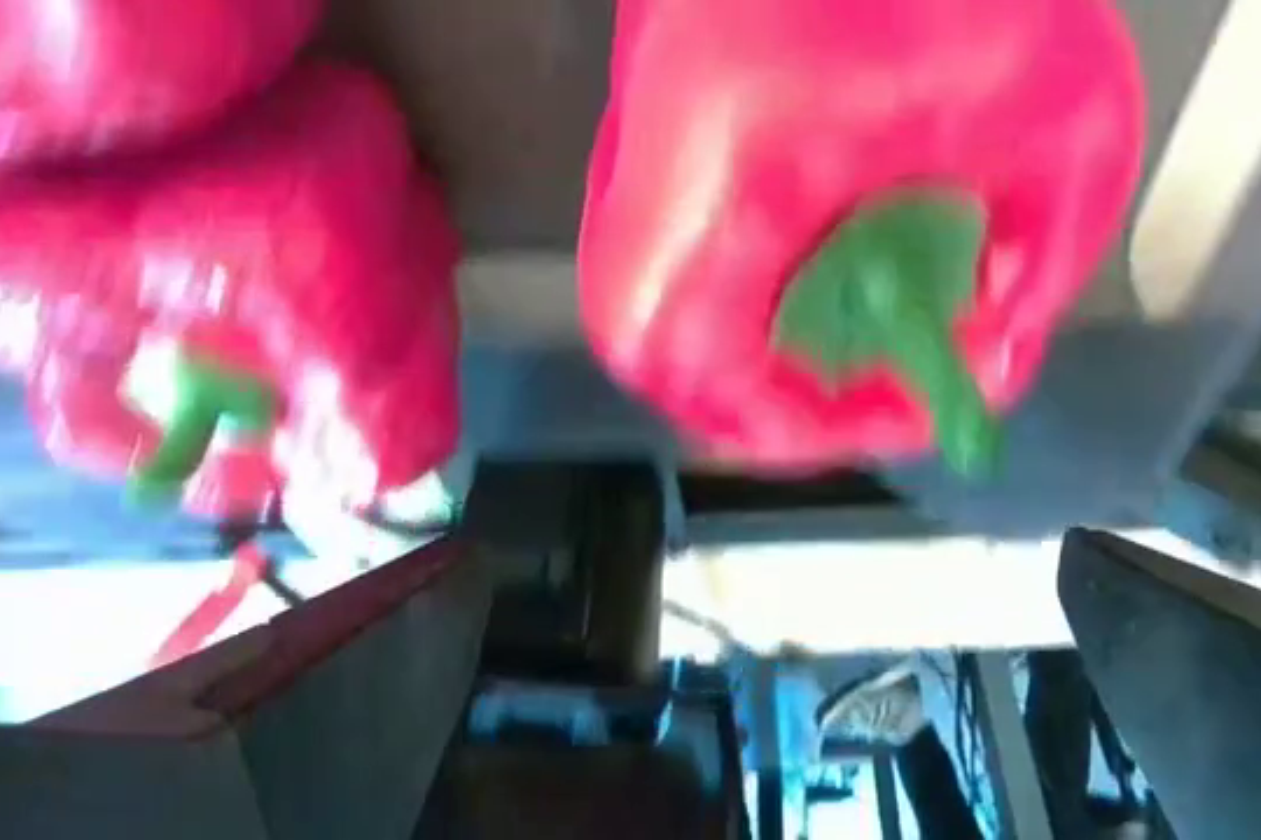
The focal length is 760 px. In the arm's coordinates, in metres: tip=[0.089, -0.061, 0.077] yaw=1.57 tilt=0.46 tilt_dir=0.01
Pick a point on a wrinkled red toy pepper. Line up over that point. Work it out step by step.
Wrinkled red toy pepper: pixel (204, 281)
Spot straight below the gripper: (754, 212)
Offset right in the image ~ -0.079 m
Offset up in the image ~ 0.033 m, after correcting for the viewing angle (in raw pixels, the point is below the landing spot)
Image right, in the arm's axes = (cos(yaw), sin(yaw)) = (cos(1.57), sin(1.57)) = (0.001, 1.000)
Image up, in the arm's axes = (-sin(yaw), cos(yaw)) = (-1.000, 0.001)
Move = offset right * image right + offset up * image up = -0.079 * (0.001, 1.000) + 0.033 * (-1.000, 0.001) = (-0.033, -0.079) m
New position = tip + move = (0.089, -0.061) + (-0.033, -0.079) = (0.056, -0.140) m
Distance to move = sqrt((-0.033)**2 + (-0.079)**2) = 0.086 m
Lined up already (within 0.02 m)? 0.086 >= 0.02, so no
